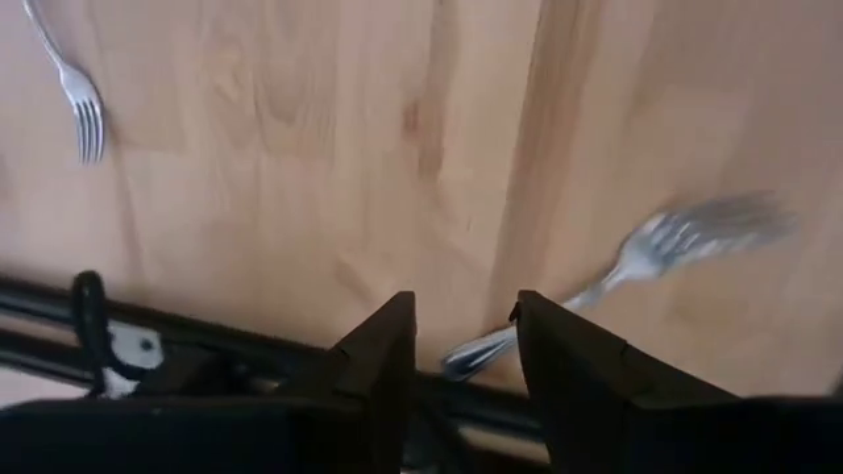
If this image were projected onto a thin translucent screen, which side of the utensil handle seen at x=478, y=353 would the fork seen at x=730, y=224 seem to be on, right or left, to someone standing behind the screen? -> left
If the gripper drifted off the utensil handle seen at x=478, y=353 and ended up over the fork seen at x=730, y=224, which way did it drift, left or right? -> right
